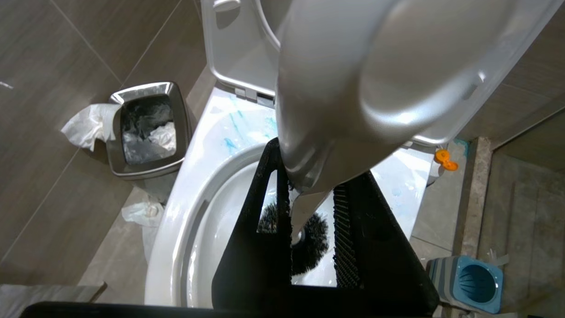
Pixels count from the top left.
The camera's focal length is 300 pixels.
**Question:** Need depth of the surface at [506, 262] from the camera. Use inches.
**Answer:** 28.1

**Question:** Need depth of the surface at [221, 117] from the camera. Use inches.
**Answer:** 20.8

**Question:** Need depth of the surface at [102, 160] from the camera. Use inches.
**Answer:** 29.4

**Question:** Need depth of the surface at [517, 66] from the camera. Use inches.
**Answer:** 26.3

